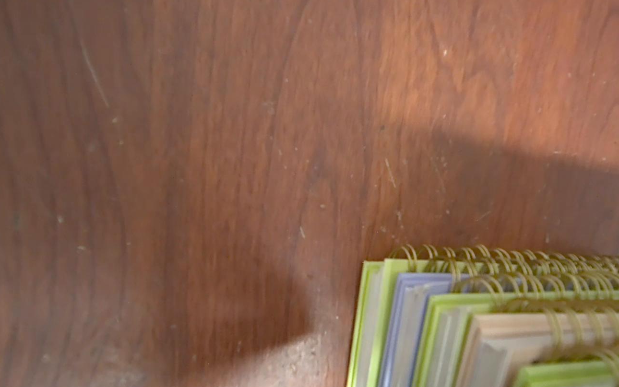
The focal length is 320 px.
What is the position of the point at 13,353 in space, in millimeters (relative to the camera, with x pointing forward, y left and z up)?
(95, 77, -40)

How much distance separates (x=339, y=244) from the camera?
11.2 centimetres

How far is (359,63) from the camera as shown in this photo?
0.106m

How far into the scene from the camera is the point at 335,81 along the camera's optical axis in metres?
0.105

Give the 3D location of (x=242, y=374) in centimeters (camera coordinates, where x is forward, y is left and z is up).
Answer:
(10.9, 2.2, -5.8)

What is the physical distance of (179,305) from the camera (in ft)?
0.336

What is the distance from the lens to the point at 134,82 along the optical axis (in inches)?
3.68

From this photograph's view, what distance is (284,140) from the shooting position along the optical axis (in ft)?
0.340

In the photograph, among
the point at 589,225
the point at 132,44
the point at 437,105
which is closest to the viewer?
the point at 132,44

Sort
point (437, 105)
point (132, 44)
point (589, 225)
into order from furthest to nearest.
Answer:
point (589, 225) → point (437, 105) → point (132, 44)

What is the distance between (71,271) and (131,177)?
0.029 metres

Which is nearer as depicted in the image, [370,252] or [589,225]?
[370,252]

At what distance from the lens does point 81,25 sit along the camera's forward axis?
0.090 m

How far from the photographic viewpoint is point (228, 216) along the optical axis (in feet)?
0.336

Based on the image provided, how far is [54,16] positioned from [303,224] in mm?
78

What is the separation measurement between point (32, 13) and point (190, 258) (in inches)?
2.58

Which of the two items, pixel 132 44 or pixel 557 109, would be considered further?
pixel 557 109

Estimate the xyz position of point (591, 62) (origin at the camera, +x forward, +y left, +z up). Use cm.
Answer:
(12.9, -12.4, 5.4)

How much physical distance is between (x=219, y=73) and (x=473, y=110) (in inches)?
3.54

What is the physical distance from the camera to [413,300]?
9.2cm

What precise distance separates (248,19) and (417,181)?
0.239 feet

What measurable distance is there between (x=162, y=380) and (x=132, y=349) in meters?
0.013

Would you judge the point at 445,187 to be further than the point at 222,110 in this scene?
Yes
